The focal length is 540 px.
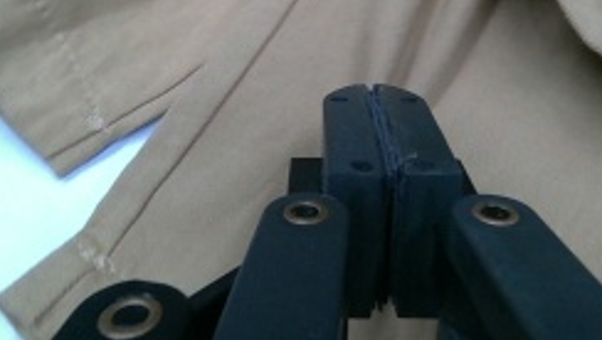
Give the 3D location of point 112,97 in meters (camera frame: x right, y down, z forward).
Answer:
(-0.046, -0.018, 0.134)

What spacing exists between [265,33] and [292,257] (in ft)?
0.32

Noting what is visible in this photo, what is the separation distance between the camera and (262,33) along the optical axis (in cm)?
14.8

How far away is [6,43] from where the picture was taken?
0.13 m

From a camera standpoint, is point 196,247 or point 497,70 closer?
point 196,247

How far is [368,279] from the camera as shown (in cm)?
8.4

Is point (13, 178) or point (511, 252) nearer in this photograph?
point (511, 252)

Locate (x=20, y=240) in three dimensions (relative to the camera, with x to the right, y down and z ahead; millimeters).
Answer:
(-64, 16, 128)

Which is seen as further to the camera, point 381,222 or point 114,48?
point 114,48

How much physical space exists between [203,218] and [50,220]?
32 millimetres

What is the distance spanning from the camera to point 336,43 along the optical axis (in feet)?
0.48

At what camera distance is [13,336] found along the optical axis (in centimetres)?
12.0

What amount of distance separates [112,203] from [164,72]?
4.4 cm

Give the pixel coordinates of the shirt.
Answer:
[240, 13]

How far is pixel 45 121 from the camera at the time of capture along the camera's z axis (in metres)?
0.12

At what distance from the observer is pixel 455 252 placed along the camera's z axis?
0.233 feet

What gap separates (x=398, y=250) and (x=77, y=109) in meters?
0.09

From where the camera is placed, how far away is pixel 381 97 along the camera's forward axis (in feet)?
0.32
